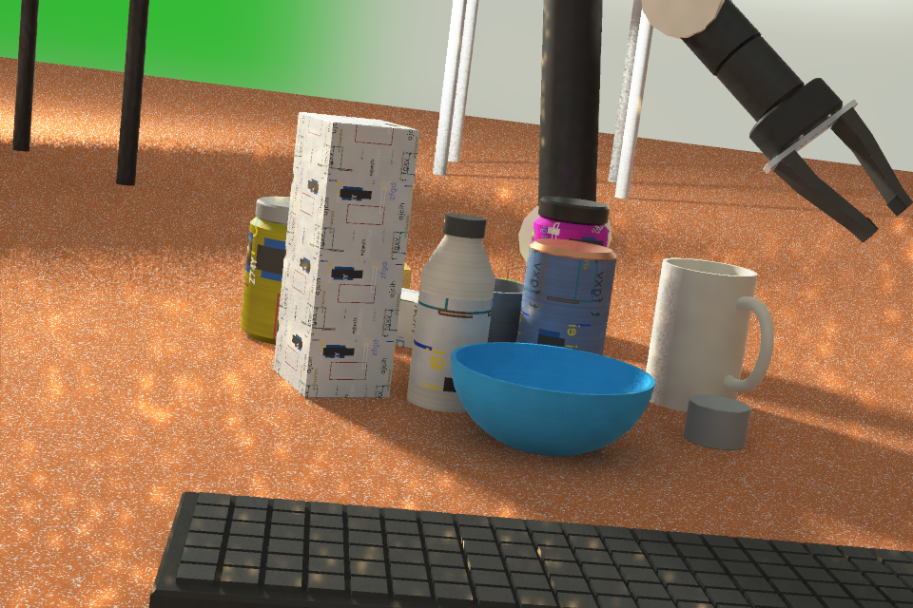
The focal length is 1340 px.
(1) Is the mug near [705, 332] further back in the scene than the bowl near [546, 409]?
Solution: Yes
(2) Is it the case that the spot at [456, 579] lies farther from the camera than the spot at [467, 389]?
Solution: No
(3) What's the depth to the cylinder near [717, 422]? Use millimetres. No need to be exact.
Solution: 948 mm, roughly.
(4) Could you estimate how far the spot at [608, 347] is from the camera? Use millimetres. No need to be exact.
Solution: I'd say 1258 mm.
(5) More than 500 mm between the camera and the bottle near [450, 311]?
Solution: Yes
(6) What's the depth of the spot at [257, 108] in this frame? Use millimetres. No need to be exact.
Solution: Roughly 4262 mm.
(7) Determine whether the spot at [381, 256] is positioned at a distance of less than 600 mm from the camera.
Solution: No
